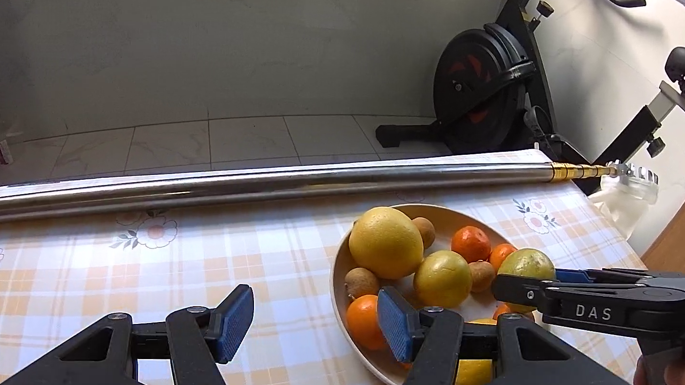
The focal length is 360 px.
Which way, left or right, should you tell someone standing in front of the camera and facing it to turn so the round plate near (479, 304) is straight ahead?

left

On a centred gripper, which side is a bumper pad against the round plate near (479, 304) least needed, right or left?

left

